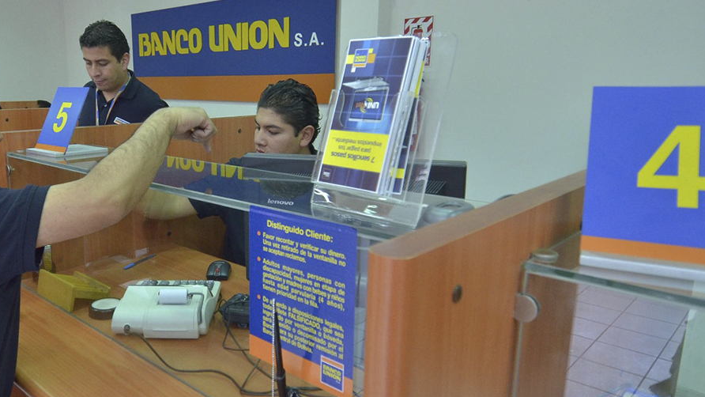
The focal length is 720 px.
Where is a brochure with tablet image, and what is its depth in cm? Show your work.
Pixel: (372, 112)
Endpoints: (348, 187), (394, 38)
Span in the image = sqrt((394 - 348)^2 + (187 - 38)^2) = 156 px
Actual span ≈ 19.3 cm
Depth = focal length * actual span / span in the image = 720 * 19.3 / 156 = 89.1 cm
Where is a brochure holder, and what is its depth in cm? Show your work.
Pixel: (411, 173)
Endpoints: (352, 226), (455, 38)
Span in the image = sqrt((455 - 352)^2 + (226 - 38)^2) = 214 px
Actual span ≈ 25.9 cm
Depth = focal length * actual span / span in the image = 720 * 25.9 / 214 = 87.1 cm
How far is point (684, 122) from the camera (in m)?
0.692
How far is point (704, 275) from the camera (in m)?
0.673
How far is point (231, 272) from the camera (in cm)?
163.6
